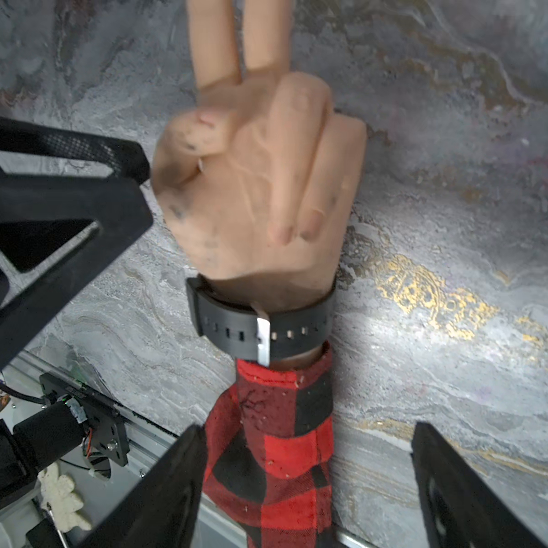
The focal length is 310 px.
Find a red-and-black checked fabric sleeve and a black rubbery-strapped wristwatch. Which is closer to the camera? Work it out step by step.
Red-and-black checked fabric sleeve: pixel (268, 423), depth ~ 16.1 cm
Black rubbery-strapped wristwatch: pixel (259, 337), depth ~ 12.7 cm
Comparison: 12.7 < 16.1
Closer to the camera: black rubbery-strapped wristwatch
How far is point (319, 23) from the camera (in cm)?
15.8
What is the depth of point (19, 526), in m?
0.60
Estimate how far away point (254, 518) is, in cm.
18.9
